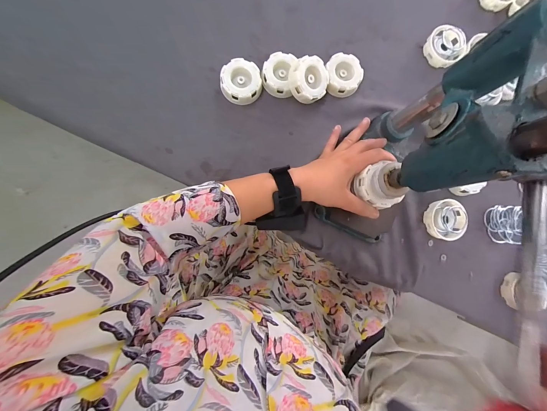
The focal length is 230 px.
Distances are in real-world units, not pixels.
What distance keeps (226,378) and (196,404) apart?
0.035 metres

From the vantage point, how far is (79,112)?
354 mm

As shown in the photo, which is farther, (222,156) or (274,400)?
(222,156)

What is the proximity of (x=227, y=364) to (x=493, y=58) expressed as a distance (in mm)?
356

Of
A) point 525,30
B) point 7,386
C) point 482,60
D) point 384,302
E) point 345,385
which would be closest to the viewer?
point 7,386

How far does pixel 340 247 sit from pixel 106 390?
319 millimetres

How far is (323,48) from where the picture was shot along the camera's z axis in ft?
1.314

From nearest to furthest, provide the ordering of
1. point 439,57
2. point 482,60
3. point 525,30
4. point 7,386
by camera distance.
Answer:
point 7,386, point 525,30, point 482,60, point 439,57

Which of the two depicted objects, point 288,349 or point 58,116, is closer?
point 288,349

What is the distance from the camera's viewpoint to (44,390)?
0.409 ft

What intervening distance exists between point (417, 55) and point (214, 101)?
14.74 inches

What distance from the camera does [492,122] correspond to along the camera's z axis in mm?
145

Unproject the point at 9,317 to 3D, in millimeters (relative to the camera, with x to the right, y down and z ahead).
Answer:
(-174, 74, 152)

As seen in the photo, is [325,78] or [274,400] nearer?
[274,400]

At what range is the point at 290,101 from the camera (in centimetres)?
38.6

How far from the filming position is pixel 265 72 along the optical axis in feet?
1.210

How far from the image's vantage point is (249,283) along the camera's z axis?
462mm

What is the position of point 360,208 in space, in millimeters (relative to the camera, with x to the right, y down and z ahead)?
(117, 4, 311)

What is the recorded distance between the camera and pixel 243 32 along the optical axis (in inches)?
15.56

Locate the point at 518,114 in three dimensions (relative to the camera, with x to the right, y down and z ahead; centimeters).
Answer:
(15.7, -5.8, 14.8)

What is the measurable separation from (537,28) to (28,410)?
395 mm

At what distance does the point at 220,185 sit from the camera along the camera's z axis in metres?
0.285

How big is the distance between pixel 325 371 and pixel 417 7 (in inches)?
24.19
